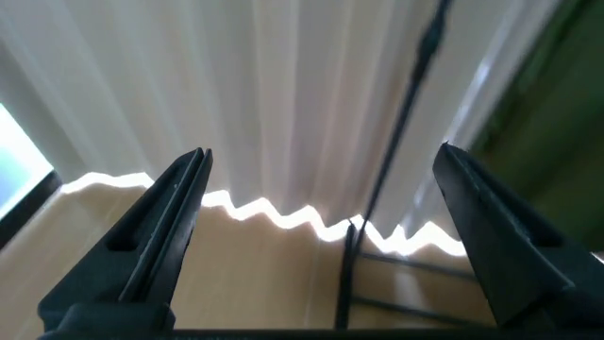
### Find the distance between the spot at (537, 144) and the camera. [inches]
24.2in from the camera.

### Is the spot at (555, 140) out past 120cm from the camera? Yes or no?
No.

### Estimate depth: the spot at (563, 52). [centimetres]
I'd say 54.9cm.

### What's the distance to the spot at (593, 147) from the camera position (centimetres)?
Depth: 50.5cm.

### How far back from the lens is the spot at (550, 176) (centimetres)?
I'd say 60.0cm.

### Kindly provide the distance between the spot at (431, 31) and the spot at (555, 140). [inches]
Close to 14.0in.

